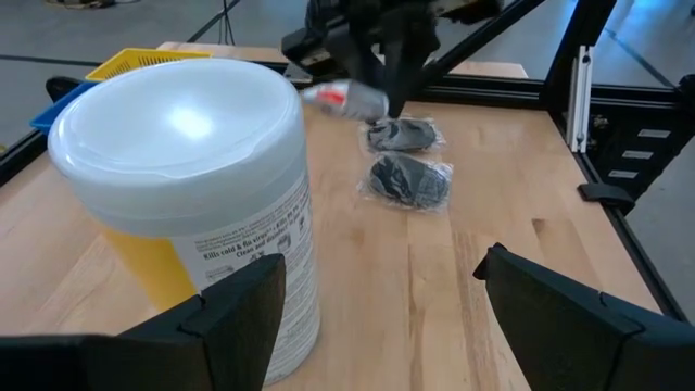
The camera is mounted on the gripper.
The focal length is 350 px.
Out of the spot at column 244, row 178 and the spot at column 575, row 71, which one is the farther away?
In this photo, of the spot at column 244, row 178 and the spot at column 575, row 71, the more distant one is the spot at column 575, row 71.
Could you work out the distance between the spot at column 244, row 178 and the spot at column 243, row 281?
The spot at column 244, row 178 and the spot at column 243, row 281 are 6.5 cm apart.
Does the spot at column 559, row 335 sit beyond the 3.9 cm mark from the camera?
yep
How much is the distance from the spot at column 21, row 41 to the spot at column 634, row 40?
Taking depth into account, the spot at column 21, row 41 and the spot at column 634, row 40 are 490.9 cm apart.
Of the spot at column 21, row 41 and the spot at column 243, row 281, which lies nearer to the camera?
Measured from the camera, the closer of the spot at column 21, row 41 and the spot at column 243, row 281 is the spot at column 243, row 281.
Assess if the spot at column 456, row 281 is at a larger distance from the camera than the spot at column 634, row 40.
nope
